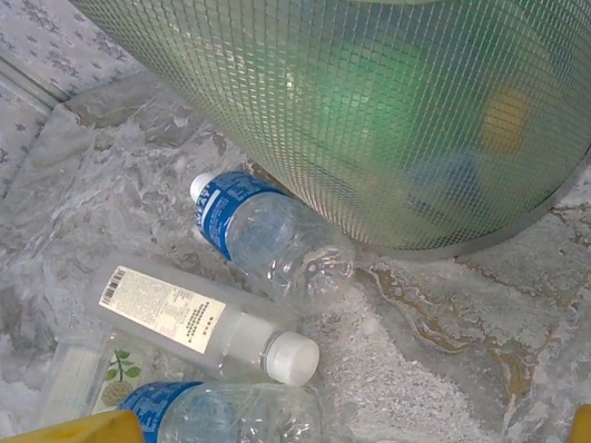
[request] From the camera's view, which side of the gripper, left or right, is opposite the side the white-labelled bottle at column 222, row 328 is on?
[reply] Right.
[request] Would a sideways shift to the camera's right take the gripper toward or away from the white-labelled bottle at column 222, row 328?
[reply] Away from.
